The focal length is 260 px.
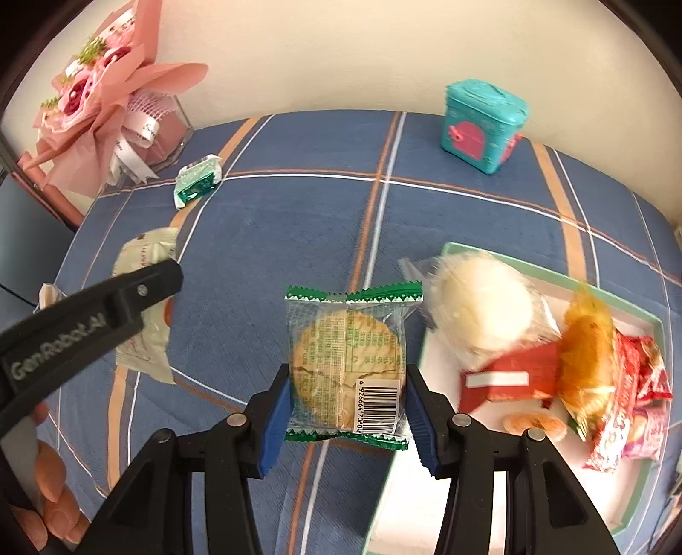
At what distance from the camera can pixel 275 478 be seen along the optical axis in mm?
157

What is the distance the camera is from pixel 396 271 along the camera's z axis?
0.665 feet

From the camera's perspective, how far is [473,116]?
184 millimetres

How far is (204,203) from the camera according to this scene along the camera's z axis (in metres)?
0.261

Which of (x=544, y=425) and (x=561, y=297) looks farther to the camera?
(x=561, y=297)

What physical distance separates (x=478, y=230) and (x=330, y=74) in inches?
12.53

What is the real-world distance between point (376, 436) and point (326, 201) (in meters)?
0.204

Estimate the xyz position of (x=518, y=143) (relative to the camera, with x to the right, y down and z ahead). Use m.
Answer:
(0.239, -0.216, 0.254)

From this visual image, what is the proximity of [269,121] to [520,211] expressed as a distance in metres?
0.358

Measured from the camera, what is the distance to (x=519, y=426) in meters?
0.129

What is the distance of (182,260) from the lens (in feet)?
0.774

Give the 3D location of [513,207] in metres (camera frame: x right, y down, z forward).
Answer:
(0.167, -0.092, 0.210)

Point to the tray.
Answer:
(640, 318)

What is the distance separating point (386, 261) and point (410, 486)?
17.2 cm

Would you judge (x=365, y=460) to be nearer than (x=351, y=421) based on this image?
No

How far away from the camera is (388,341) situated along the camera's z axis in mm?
108

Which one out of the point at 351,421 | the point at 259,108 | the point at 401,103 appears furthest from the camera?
the point at 259,108

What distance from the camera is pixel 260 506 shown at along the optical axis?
14.9cm
